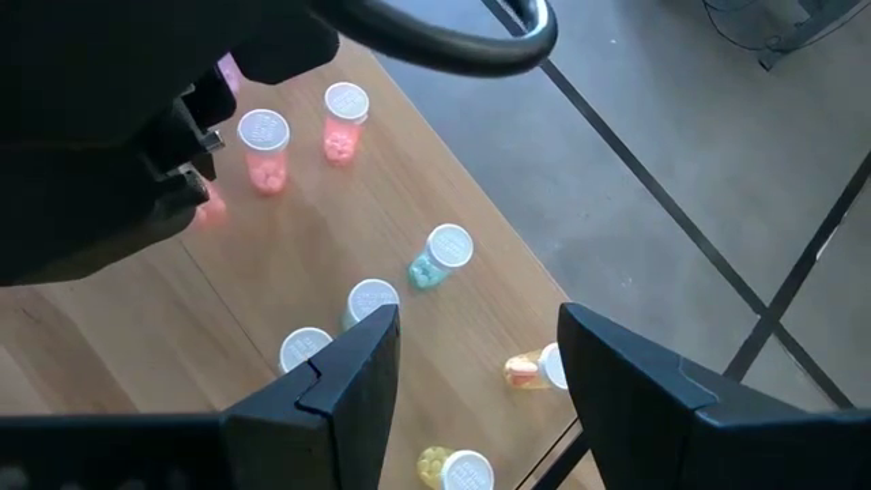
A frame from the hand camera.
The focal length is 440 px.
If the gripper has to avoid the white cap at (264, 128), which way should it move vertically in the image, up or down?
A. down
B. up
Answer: A
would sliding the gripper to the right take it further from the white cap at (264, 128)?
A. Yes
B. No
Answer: A
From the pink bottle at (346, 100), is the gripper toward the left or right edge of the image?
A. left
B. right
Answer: B
